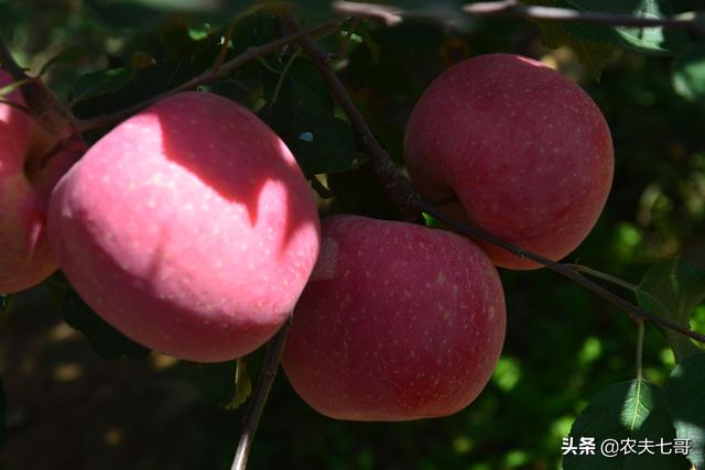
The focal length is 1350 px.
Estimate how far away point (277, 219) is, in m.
0.417
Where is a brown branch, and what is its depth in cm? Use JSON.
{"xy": [208, 75], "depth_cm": 44.1}
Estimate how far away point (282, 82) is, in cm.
50.8
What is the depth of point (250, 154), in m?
0.417
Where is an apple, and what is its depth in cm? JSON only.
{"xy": [187, 228], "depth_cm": 39.9}
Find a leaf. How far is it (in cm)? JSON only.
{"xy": [312, 127], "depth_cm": 49.8}
